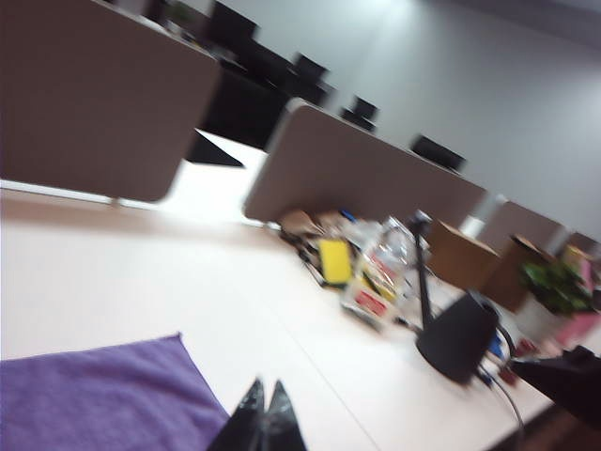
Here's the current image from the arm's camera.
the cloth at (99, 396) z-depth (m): 0.48
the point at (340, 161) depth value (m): 1.12
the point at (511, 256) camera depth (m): 1.57
